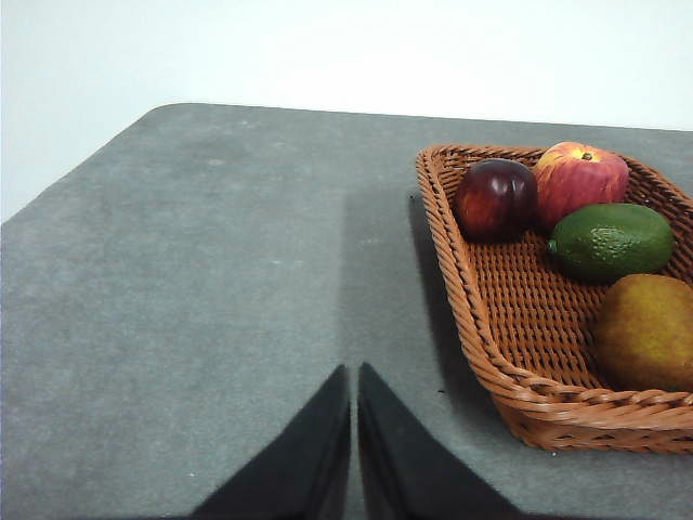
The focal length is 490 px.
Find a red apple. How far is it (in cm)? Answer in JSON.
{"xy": [580, 180], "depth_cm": 36.2}
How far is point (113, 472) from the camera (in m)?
0.221
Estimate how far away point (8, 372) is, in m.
0.267
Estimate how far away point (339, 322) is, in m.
0.315
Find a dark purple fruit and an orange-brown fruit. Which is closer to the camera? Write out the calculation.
Dark purple fruit: pixel (494, 199), depth ≈ 36.0 cm
Orange-brown fruit: pixel (648, 333), depth ≈ 24.5 cm
Depths: 24.5 < 36.0
Answer: orange-brown fruit
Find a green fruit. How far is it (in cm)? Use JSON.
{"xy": [610, 239], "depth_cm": 32.3}
